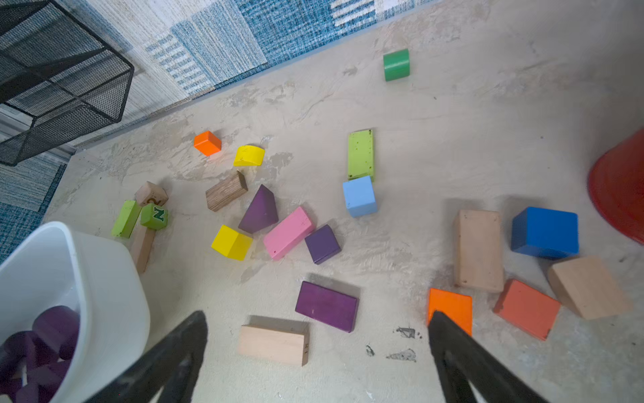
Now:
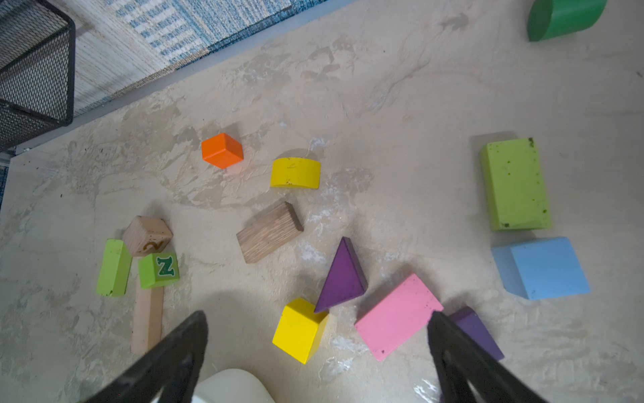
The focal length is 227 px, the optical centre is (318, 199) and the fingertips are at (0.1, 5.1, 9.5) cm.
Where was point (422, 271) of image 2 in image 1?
[310, 209]
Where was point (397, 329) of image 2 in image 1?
[284, 238]
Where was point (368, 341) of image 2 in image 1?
[268, 246]
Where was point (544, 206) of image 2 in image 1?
[370, 164]
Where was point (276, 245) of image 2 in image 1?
[229, 199]
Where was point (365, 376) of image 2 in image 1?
[267, 275]
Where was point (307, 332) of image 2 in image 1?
[231, 236]
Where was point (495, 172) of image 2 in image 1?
[350, 148]
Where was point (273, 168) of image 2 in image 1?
[236, 154]
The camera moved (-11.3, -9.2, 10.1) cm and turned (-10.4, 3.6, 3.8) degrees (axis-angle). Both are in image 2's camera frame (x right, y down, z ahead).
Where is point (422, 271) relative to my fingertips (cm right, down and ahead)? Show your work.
Same point in image 1: (310, 209)
Lens distortion: small
Corrected for the turn = (310, 209) rotated by (10.4, -3.6, -3.8) degrees = (295, 169)
Disparity in x = 295 - 422 = -127 px
Pixels from centre = 295 - 318 = -23 px
Depth = (focal length * move right - pixels from centre * move ahead) / disparity = (227 * (-11.3) - (-23) * 10.1) / (-127) = (-2565.1 - (-232.3)) / (-127) = -2332.8 / (-127) = 18.4 cm
Right of the camera ~ 8.5 cm
Down from the camera ~ 5.5 cm
From the fingertips = (right, down, depth) - fingertips = (8.5, 5.5, 18.4) - (0.1, 5.1, 9.5) = (8.4, 0.4, 8.9) cm
Between the fingers? no
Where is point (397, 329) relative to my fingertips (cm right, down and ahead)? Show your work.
Same point in image 1: (284, 238)
Lens distortion: small
Corrected for the turn = (284, 238) rotated by (10.4, -3.6, -3.8) degrees = (271, 199)
Disparity in y = 199 - 329 = -130 px
Pixels from centre = 199 - 199 = 0 px
Depth = (focal length * move down - pixels from centre * move ahead) / disparity = (227 * (-9.2) - 0 * 10.1) / (-130) = (-2088.4 - 0) / (-130) = -2088.4 / (-130) = 16.1 cm
Right of the camera ~ 5.7 cm
Down from the camera ~ 8.6 cm
From the fingertips = (right, down, depth) - fingertips = (5.7, 8.6, 16.1) - (0.1, 5.1, 9.5) = (5.6, 3.5, 6.6) cm
Between the fingers? no
